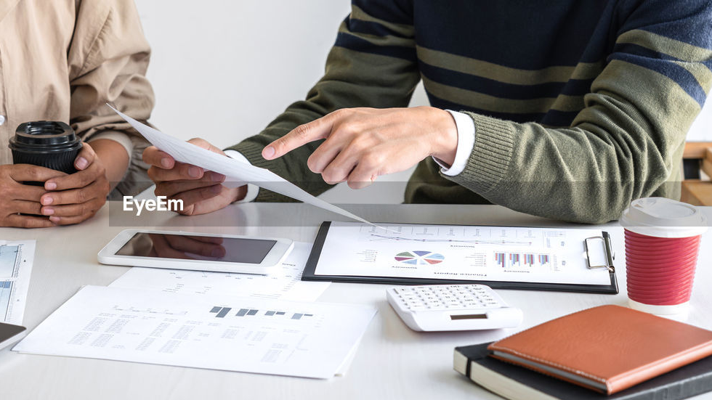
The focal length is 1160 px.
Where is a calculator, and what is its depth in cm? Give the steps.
Pixel: (452, 308)
Edges: (388, 301), (522, 313)
Apparent span = sqrt((522 - 388)^2 + (313 - 301)^2) = 135 px
Physical span ≈ 11.6 cm
Distance = focal length * physical span / apparent span = 1160 * 11.6 / 135 = 99.7 cm
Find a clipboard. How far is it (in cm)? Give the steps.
Pixel: (588, 244)
Edges: (306, 266), (613, 271)
Apparent span = sqrt((613 - 306)^2 + (271 - 266)^2) = 307 px
Physical span ≈ 30.6 cm
Distance = focal length * physical span / apparent span = 1160 * 30.6 / 307 = 115.6 cm
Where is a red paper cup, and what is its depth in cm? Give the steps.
Pixel: (661, 253)
Edges: (659, 313), (663, 198)
Apparent span = sqrt((663 - 659)^2 + (313 - 198)^2) = 115 px
Physical span ≈ 10.0 cm
Distance = focal length * physical span / apparent span = 1160 * 10.0 / 115 = 100.9 cm
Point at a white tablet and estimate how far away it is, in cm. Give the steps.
Pixel: (195, 251)
Edges: (101, 249), (287, 255)
Apparent span = sqrt((287 - 101)^2 + (255 - 249)^2) = 186 px
Physical span ≈ 19.3 cm
Distance = focal length * physical span / apparent span = 1160 * 19.3 / 186 = 120.4 cm
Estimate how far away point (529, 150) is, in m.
1.22
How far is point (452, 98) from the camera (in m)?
1.58
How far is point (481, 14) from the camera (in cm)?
151.5
